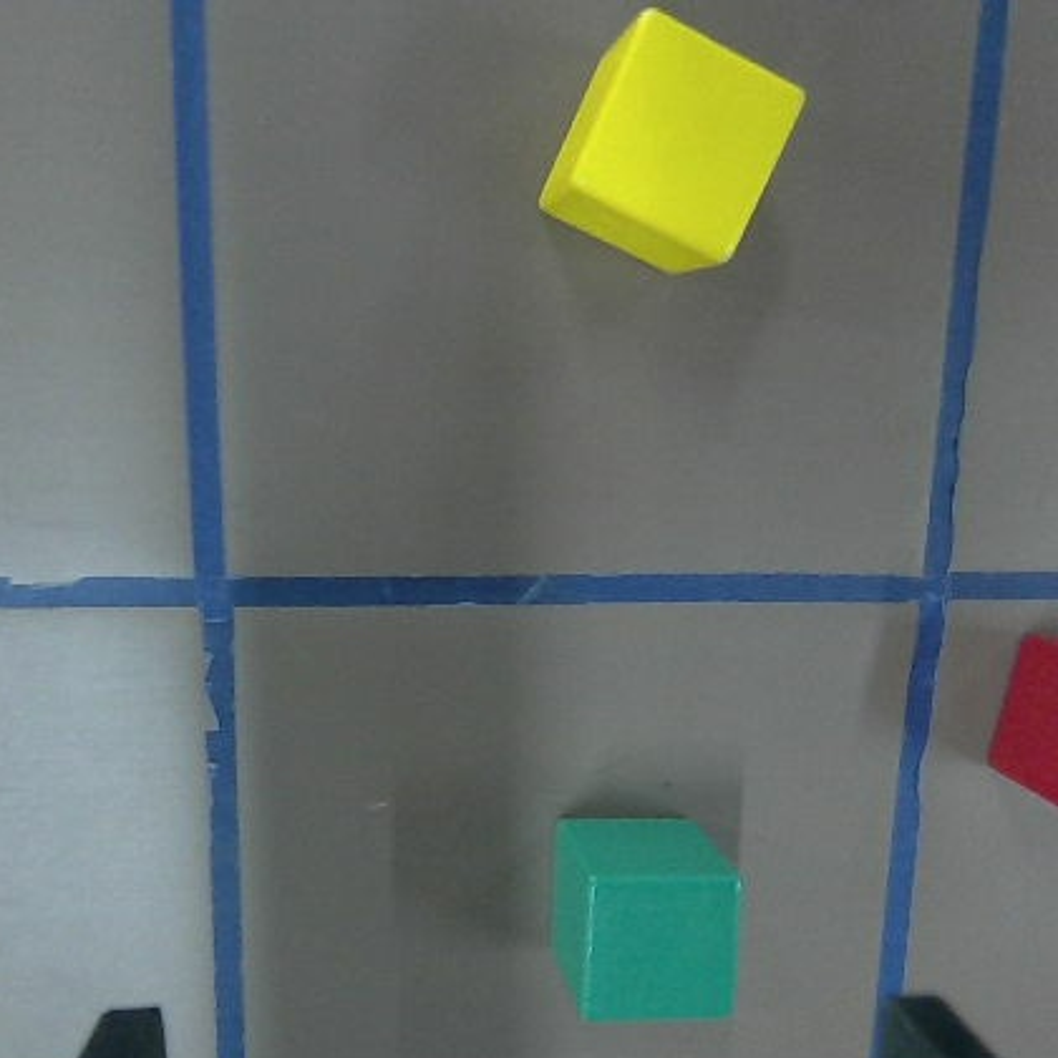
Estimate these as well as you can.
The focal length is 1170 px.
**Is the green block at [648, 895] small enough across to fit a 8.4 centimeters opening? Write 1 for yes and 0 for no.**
1

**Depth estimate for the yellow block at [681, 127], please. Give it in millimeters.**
310 millimeters

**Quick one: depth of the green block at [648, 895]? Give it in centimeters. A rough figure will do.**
36 centimeters

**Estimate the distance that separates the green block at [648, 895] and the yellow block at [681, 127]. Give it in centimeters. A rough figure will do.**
22 centimeters

